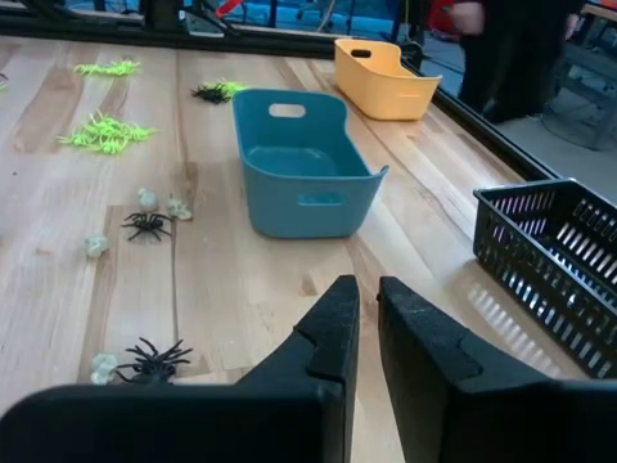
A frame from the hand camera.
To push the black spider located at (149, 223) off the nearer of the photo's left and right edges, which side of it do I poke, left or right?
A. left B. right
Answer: B.
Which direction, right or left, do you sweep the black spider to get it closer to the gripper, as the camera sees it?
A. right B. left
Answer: A.
